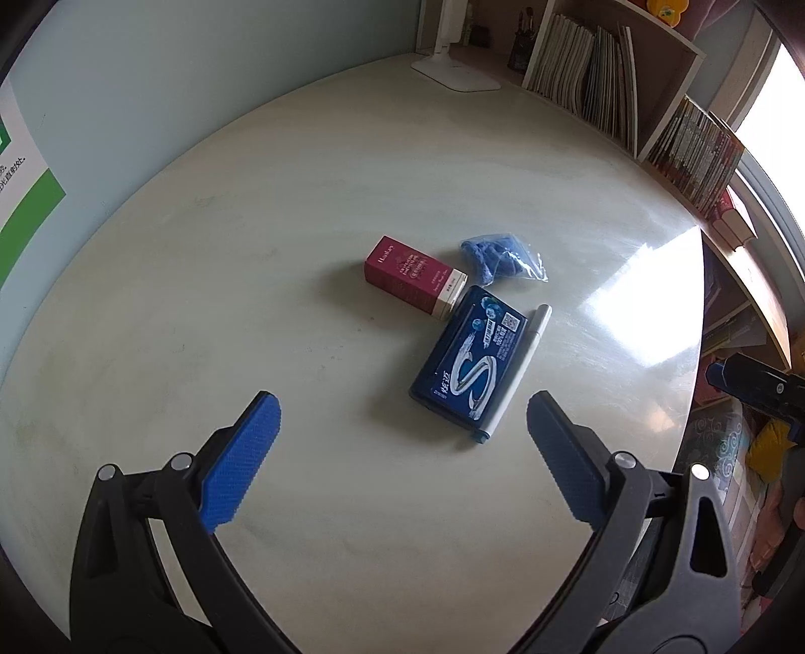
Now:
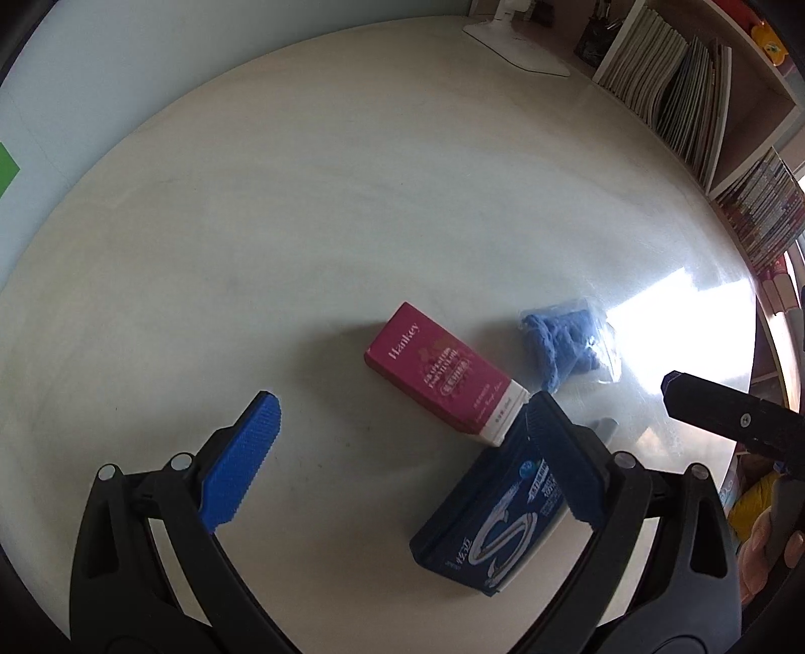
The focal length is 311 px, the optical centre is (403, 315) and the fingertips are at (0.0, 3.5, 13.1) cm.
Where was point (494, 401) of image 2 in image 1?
[444, 280]
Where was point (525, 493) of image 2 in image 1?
[480, 340]
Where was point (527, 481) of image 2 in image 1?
[480, 332]
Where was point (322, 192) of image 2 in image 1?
[323, 194]
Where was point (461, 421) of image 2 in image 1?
[425, 292]
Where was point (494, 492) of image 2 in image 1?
[457, 339]
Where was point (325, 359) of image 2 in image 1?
[339, 282]
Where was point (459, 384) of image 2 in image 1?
[420, 271]
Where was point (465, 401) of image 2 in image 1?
[425, 280]
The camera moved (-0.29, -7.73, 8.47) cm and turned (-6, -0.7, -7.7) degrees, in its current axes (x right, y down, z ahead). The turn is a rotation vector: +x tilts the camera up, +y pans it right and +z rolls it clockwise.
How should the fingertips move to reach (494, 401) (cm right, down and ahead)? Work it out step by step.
Match in image 1: (444, 280)
Lens distortion: small
Without the rotation = (444, 280) rotated by (6, 0.7, 7.7) degrees = (455, 253)
Shift in y = 253 - 401 = -148 px
Pixels from centre = 253 - 315 = -62 px
Depth = (focal length * move down - pixels from centre * move ahead) / shift = (311 * (-7.73) - (-62) * 8.47) / (-148) = (-2404.03 - (-525.14)) / (-148) = -1878.89 / (-148) = 12.7 cm
Right of the camera ~ 3.9 cm
Down from the camera ~ 3.8 cm
From the fingertips = (right, down, depth) - fingertips = (3.9, 3.8, 12.7) - (0.0, 3.5, 13.1) = (3.9, 0.3, -0.4) cm
Between the fingers? maybe
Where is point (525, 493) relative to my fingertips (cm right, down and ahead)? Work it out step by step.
Match in image 1: (480, 340)
Lens distortion: too large to triangulate
Depth ~ 11.3 cm
Right of the camera ~ 5.4 cm
Down from the camera ~ 7.9 cm
From the fingertips = (right, down, depth) - fingertips = (5.4, 7.9, 11.3) - (0.0, 3.5, 13.1) = (5.4, 4.4, -1.8) cm
Between the fingers? no
